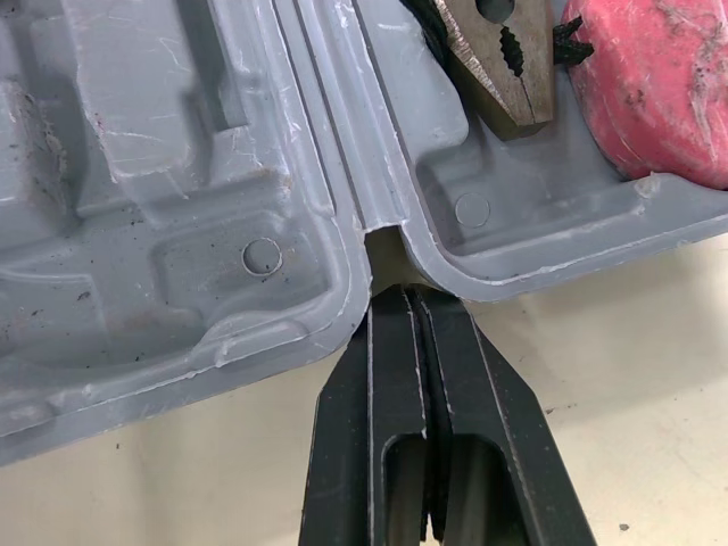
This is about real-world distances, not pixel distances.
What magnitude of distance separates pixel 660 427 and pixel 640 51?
0.094 metres

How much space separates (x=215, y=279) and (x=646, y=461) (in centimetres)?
12.1

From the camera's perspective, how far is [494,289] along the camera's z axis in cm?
8.4

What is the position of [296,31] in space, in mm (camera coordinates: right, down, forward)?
(-14, -49, 92)

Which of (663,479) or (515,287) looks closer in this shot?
(515,287)

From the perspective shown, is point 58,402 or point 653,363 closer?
point 58,402

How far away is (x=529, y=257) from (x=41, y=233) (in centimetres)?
10.3

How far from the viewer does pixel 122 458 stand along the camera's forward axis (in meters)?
0.103

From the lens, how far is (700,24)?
0.299ft

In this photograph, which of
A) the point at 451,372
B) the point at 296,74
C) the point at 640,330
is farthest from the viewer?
the point at 640,330

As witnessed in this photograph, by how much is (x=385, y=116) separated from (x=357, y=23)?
0.021 metres

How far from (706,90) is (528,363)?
0.071m

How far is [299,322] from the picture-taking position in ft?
0.265

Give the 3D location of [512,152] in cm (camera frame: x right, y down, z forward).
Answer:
(3.7, -2.9, 11.2)

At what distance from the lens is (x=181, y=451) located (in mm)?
105

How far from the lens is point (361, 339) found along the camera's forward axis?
0.249 ft

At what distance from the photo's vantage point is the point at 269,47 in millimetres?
91

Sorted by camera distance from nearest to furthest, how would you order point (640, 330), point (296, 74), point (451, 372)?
1. point (451, 372)
2. point (296, 74)
3. point (640, 330)

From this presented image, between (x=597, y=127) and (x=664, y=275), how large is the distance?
48mm

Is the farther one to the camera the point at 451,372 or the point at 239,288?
the point at 239,288

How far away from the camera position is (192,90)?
0.314ft

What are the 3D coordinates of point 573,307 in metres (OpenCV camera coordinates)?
(0.056, 0.010, 0.119)

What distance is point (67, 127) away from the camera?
0.103 meters
